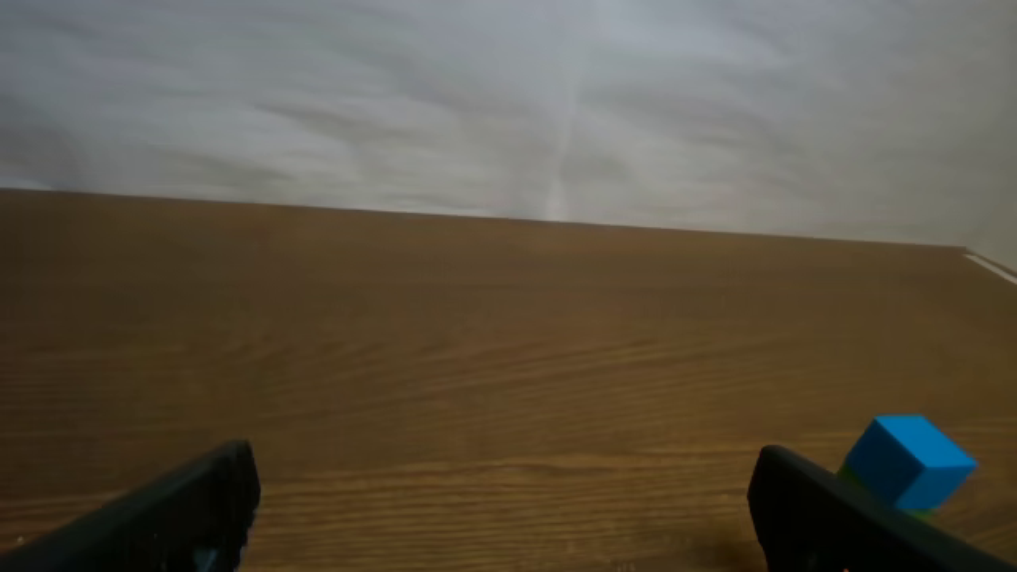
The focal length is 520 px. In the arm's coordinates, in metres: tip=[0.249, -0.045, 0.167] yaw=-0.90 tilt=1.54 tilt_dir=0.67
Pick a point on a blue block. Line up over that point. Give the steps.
Blue block: at (909, 463)
Spot straight below the gripper: below the image
Error right in the image ≈ 0.186 m
Error up in the image ≈ 0.103 m
Image right, in the arm's axes = (cos(yaw), sin(yaw)) = (cos(-0.90), sin(-0.90)) = (0.622, -0.783)
Image up, in the arm's axes = (-sin(yaw), cos(yaw)) = (0.783, 0.622)
Move = error right · image right + error up · image up = 0.186 · (0.622, -0.783) + 0.103 · (0.783, 0.622) = (0.196, -0.082) m
Target = tip + move = (0.249, -0.045) + (0.196, -0.082) = (0.445, -0.127) m
Length of the move = √(0.196² + (-0.082)²) = 0.212 m
Already lined up (within 0.02 m)? 0.212 ≥ 0.02, so no
